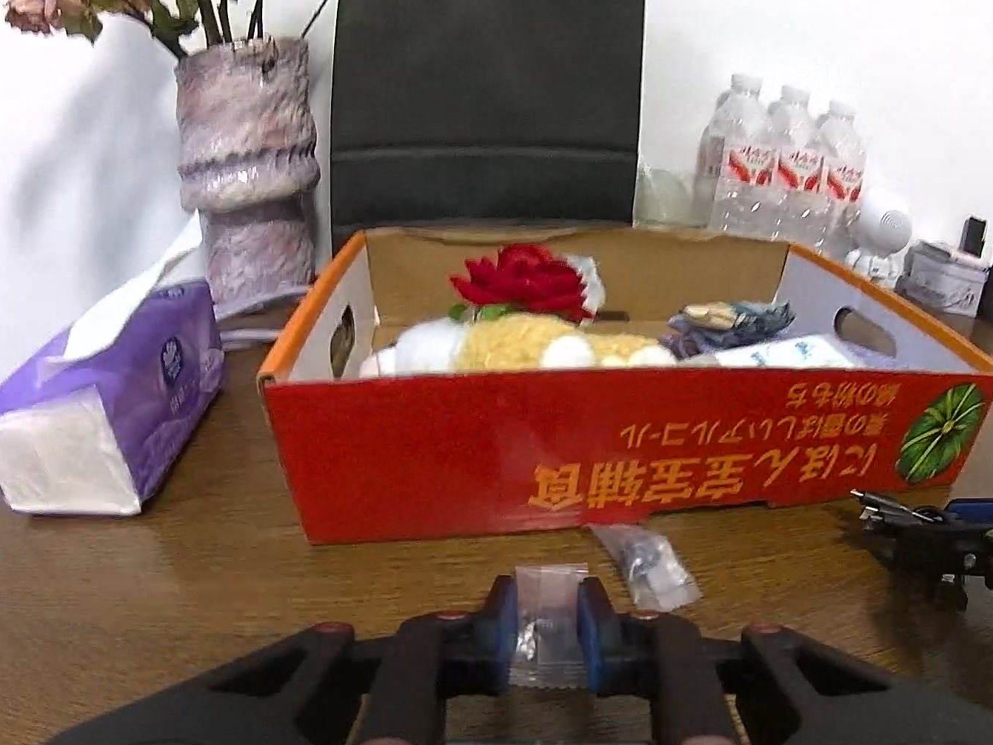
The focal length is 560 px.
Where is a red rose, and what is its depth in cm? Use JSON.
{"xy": [526, 277], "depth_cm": 21.4}
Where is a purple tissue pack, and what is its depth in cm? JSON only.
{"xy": [86, 434], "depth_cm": 17.4}
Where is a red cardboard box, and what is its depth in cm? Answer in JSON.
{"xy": [411, 457], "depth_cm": 18.0}
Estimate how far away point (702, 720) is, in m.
0.066
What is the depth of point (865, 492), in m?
0.214
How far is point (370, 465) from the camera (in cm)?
18.0
